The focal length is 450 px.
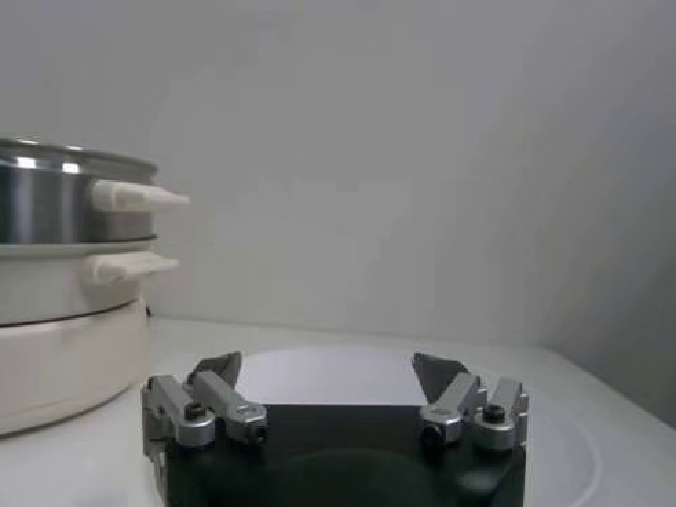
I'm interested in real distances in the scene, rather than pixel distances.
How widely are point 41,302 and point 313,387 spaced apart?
0.27m

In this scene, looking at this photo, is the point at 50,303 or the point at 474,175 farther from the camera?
the point at 474,175

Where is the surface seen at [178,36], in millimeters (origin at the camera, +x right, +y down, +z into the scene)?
(-248, -337, 683)

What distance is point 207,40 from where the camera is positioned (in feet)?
2.24

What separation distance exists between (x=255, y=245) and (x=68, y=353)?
39.1 centimetres

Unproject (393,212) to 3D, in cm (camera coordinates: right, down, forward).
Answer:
(8.4, -6.3, 70.8)

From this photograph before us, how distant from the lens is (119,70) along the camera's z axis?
690mm

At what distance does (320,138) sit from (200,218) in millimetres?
229

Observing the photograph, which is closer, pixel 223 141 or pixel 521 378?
pixel 521 378

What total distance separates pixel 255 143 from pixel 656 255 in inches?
25.15

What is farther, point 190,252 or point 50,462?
point 190,252

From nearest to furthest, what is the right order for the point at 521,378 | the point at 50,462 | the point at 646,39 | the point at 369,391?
the point at 50,462
the point at 369,391
the point at 521,378
the point at 646,39

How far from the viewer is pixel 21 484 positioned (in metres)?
0.28

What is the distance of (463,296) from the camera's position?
724mm

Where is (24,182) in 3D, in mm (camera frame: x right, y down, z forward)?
(-224, -51, 305)

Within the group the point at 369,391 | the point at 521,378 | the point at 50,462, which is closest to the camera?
the point at 50,462

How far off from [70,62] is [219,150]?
11.02 inches

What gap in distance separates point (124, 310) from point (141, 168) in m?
0.13

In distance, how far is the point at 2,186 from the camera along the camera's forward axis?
0.972 ft

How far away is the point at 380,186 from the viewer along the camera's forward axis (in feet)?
2.31

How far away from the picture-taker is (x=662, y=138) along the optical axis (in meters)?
0.69

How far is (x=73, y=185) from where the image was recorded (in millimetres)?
332

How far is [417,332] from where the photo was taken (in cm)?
73.0
